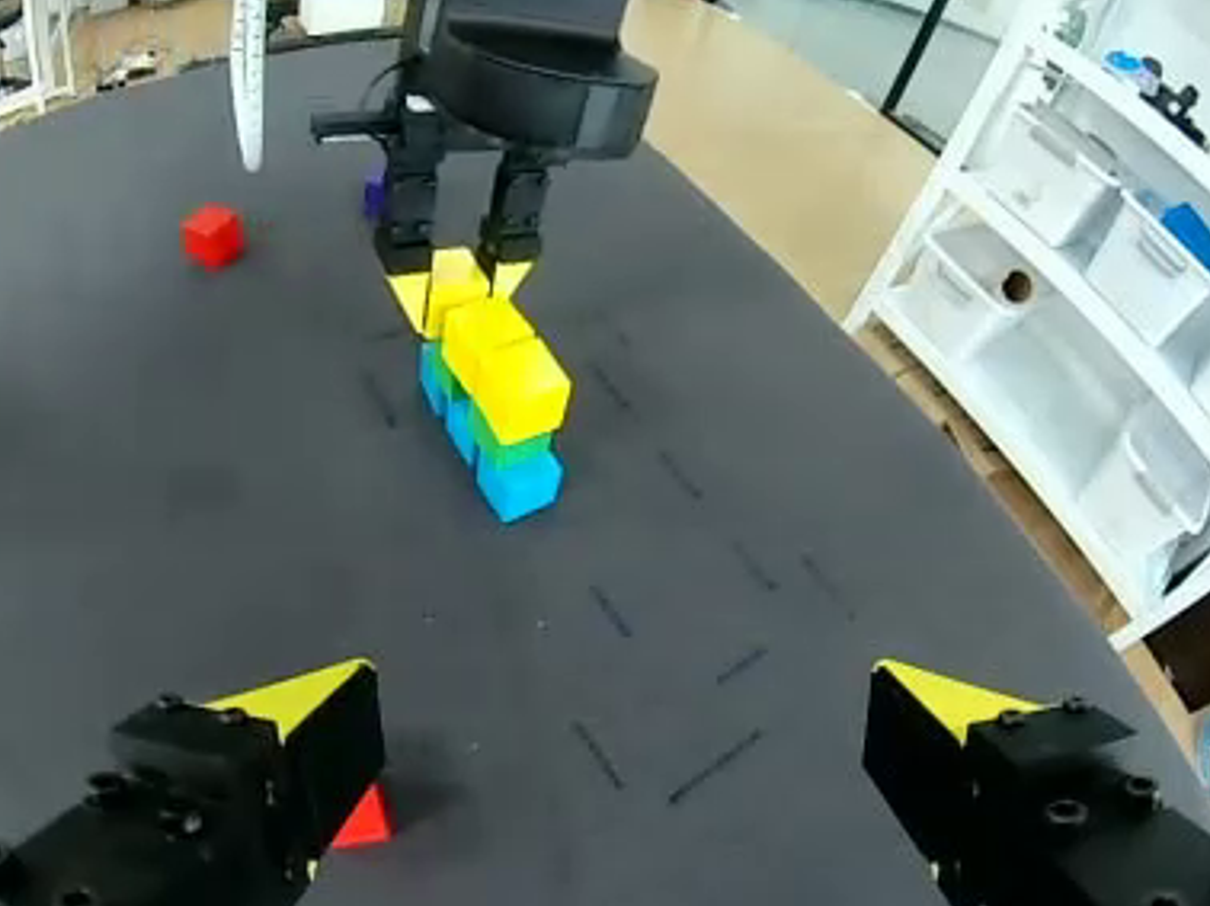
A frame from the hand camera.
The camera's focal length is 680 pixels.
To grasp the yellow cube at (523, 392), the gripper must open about 3.7 cm.
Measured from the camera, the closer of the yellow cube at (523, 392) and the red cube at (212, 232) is the yellow cube.
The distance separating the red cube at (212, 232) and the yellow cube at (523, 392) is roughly 27.6 cm.
